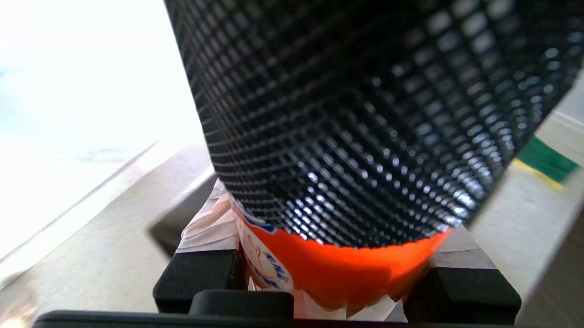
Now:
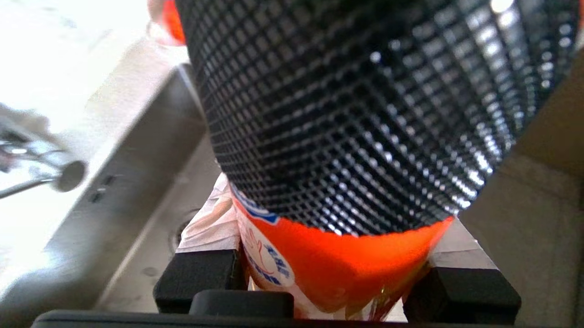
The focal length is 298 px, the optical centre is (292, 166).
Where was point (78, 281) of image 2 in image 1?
hidden
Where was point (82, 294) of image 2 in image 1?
hidden
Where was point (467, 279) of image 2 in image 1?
on the gripper
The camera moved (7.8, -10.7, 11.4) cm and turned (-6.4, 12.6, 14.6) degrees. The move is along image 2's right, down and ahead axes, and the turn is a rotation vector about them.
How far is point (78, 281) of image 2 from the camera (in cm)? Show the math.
Same point in image 1: hidden, so can't triangulate
Estimated depth ≈ 50.4 cm
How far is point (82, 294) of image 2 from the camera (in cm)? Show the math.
Same point in image 1: hidden, so can't triangulate
Estimated depth ≈ 52.1 cm
